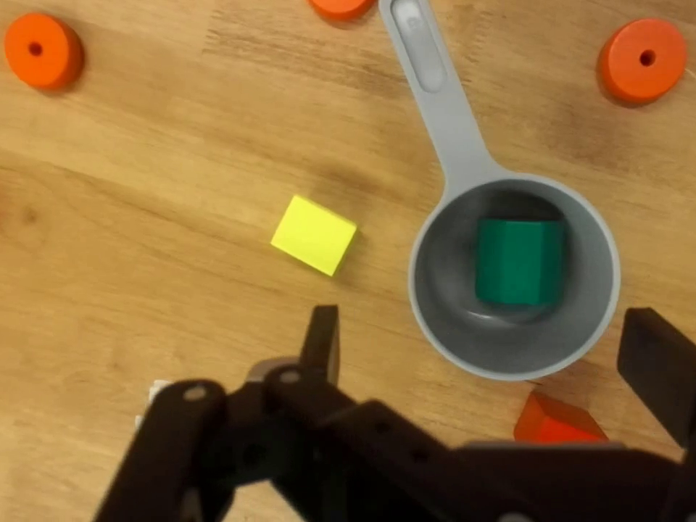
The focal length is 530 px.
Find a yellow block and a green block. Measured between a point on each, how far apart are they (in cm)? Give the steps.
Yellow block: pixel (314, 234), depth ≈ 25.2 cm
Green block: pixel (520, 245), depth ≈ 23.3 cm
Difference across the image ≈ 9.3 cm
Depth difference = 25.2 - 23.3 = 1.9 cm
Straight-line distance = √(difference across the image² + depth difference²) = √(9.3² + 1.9²) = 9.5 cm
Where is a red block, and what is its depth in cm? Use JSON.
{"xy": [555, 423], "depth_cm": 25.1}
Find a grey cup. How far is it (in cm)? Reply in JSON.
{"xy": [510, 343], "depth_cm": 25.4}
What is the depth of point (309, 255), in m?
0.254
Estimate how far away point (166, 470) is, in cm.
8.6
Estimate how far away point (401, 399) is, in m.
0.291
